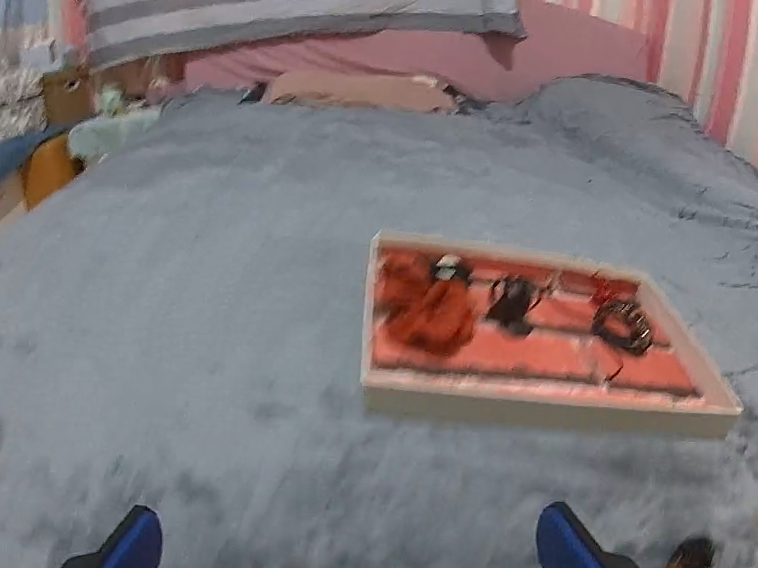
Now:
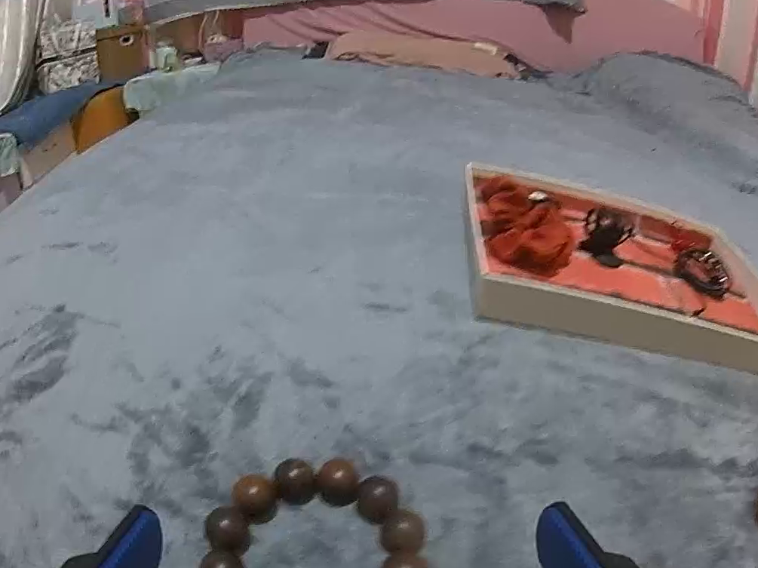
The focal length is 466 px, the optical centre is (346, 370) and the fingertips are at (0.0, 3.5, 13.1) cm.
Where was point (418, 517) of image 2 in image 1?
out of view
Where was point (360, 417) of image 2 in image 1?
[241, 530]
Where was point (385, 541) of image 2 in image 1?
out of view
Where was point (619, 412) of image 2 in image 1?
[501, 509]
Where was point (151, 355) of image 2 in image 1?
[64, 465]
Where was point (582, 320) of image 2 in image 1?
[473, 411]
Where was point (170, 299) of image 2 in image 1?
[82, 405]
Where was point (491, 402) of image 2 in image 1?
[365, 510]
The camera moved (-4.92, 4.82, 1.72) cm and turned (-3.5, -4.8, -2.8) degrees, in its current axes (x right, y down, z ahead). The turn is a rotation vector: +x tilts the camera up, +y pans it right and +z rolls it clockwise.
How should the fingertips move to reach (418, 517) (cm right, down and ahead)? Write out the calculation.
In image 1: out of view, so can't triangulate
Estimated depth ~ 18.6 cm
Right of the camera ~ 3.0 cm
Down from the camera ~ 6.1 cm
Offset = (right, down, depth) - fingertips = (3.0, 6.1, 18.6) - (0.0, 3.5, 13.1) = (3.0, 2.6, 5.5) cm
Between the fingers? no
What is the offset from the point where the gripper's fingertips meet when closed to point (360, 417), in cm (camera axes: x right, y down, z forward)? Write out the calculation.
In image 1: (241, 530)
Lens distortion: too large to triangulate
Estimated depth ~ 23.8 cm
Right of the camera = (x - centre x) * depth / focal length = (360 - 346) * 23.8 / 466 = 0.7 cm
Down from the camera = (y - centre y) * depth / focal length = (417 - 370) * 23.8 / 466 = 2.4 cm
Offset = (right, down, depth) - fingertips = (0.7, 2.4, 23.8) - (0.0, 3.5, 13.1) = (0.7, -1.1, 10.7) cm
Between the fingers? no
